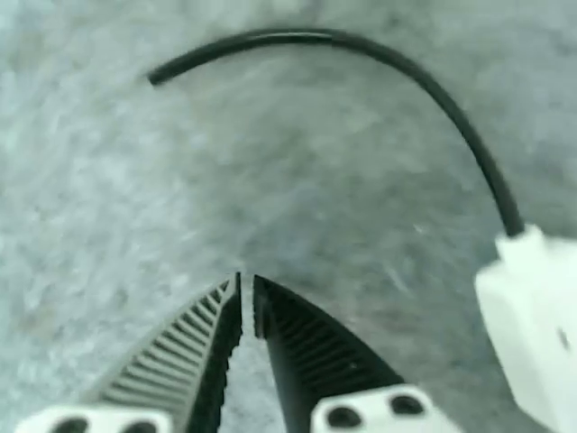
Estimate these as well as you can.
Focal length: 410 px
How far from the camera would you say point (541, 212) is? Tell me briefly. Estimated at 11.2 cm.
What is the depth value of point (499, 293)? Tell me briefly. 10.3 cm.
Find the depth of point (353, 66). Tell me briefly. Estimated at 10.8 cm.
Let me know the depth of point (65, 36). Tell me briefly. About 11.3 cm from the camera.
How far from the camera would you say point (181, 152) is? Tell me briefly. 11.6 cm, roughly.
